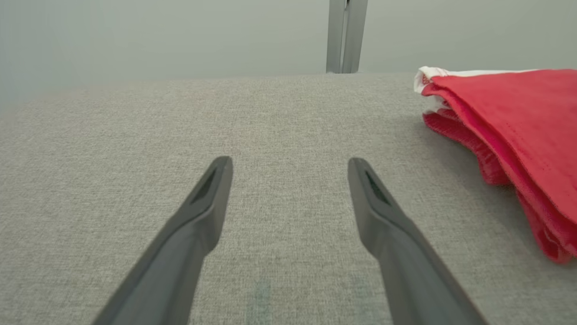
Compared with the point at (260, 116), is the point at (303, 56) farther from the camera? Yes or no?
Answer: Yes.
Can you measure the point at (551, 301) to the point at (260, 116), in centimetres?
Answer: 23.3 cm.
What depth would a depth sensor at the camera report for the point at (388, 51), in centimetres?
Answer: 65.3 cm.
What depth does the camera see the point at (138, 203) at, in centimetres?
Answer: 19.2 cm.
which is nearer, the point at (551, 301) or the point at (214, 147)
Answer: The point at (551, 301).
